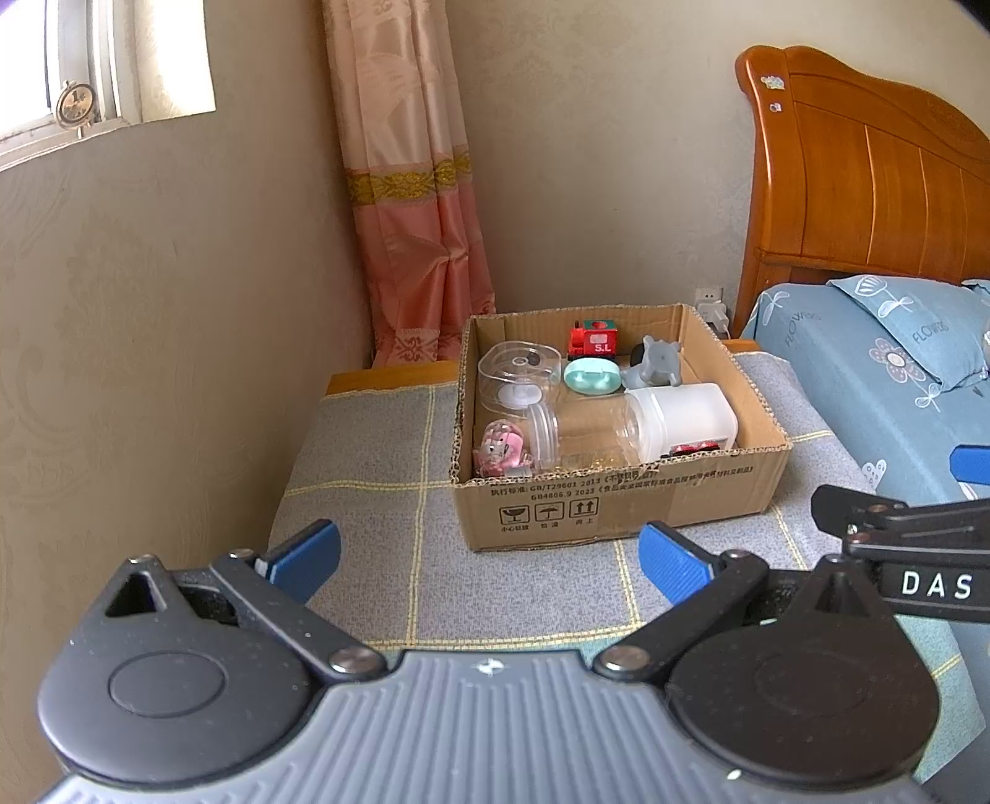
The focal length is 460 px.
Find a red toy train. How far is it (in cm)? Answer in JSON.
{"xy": [596, 339], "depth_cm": 46.3}
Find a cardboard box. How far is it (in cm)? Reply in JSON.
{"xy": [703, 487], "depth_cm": 29.7}
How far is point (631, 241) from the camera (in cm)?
107.5
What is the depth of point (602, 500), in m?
0.300
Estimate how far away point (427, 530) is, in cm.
35.4
